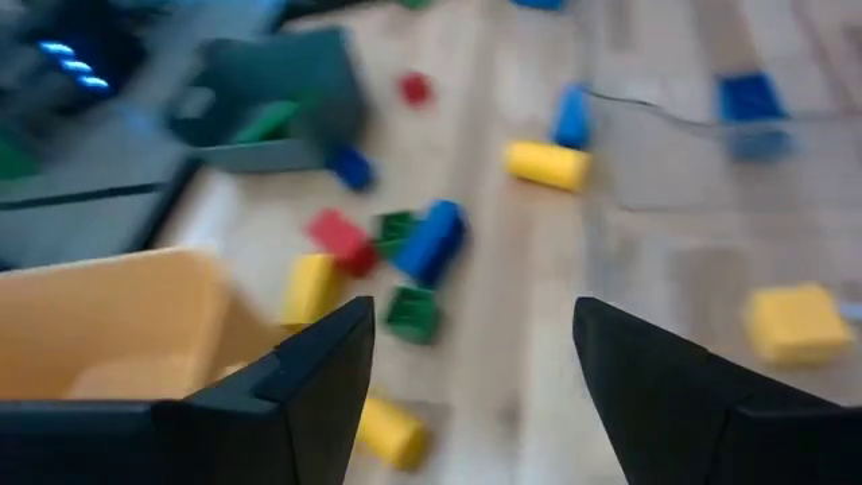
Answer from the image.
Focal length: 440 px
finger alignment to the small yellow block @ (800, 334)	Right: 6.8 inches, then down: 2.3 inches.
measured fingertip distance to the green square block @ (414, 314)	8.0 inches.
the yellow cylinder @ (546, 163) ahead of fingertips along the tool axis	9.6 inches.
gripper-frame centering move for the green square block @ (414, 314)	Left: 1.0 inches, then down: 3.8 inches.
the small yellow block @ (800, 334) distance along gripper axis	3.6 inches.
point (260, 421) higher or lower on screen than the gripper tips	Lower.
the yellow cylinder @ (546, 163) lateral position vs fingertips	Right: 3.0 inches.
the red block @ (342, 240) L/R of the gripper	Left.
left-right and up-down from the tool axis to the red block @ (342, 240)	Left: 3.4 inches, then down: 2.4 inches.
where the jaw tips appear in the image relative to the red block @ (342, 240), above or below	Below.
